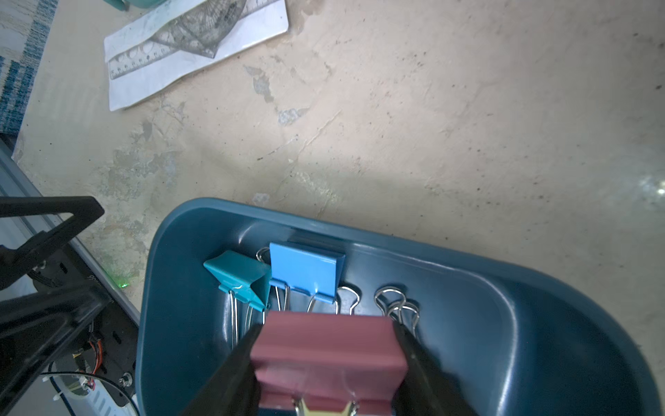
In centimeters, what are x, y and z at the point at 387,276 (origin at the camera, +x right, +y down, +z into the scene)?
(4.2, 4.7, 16.7)

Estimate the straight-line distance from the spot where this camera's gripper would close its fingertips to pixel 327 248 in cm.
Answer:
8.7

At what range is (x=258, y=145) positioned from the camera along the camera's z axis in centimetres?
20.4

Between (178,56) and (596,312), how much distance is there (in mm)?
328

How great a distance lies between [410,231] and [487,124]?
0.263 feet

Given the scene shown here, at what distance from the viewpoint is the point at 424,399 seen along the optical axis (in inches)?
2.52

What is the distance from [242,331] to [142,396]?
7.1 centimetres

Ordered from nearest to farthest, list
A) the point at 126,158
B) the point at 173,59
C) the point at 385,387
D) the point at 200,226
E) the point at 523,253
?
the point at 385,387, the point at 523,253, the point at 200,226, the point at 173,59, the point at 126,158

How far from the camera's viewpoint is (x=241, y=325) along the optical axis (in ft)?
0.67

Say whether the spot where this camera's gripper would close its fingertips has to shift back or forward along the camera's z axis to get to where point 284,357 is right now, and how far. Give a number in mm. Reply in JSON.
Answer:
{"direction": "back", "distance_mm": 25}

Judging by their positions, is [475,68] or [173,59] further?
[173,59]

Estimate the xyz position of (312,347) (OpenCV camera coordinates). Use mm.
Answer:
(-5, 42, 74)

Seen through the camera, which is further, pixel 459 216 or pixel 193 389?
pixel 193 389

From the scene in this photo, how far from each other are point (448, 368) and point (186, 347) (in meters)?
0.19

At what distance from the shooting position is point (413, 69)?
163mm

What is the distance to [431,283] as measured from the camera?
6.22 inches

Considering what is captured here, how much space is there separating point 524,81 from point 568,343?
5.31 inches

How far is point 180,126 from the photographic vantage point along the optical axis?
0.763 feet

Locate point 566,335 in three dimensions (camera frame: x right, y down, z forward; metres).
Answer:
(0.108, 0.055, 0.105)

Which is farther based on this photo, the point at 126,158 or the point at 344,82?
the point at 126,158

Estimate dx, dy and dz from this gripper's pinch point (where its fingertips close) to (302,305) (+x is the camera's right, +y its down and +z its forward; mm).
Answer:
(-21, 23, 91)

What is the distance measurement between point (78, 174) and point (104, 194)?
0.181 ft

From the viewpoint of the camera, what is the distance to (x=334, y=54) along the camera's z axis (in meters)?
0.18

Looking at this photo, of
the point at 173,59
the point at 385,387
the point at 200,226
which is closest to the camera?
the point at 385,387

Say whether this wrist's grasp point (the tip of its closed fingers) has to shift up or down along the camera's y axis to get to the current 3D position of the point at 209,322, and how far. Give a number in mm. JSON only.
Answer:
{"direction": "down", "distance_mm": 43}

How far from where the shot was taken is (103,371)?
10.02 inches

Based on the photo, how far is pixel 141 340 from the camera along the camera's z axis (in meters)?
0.15
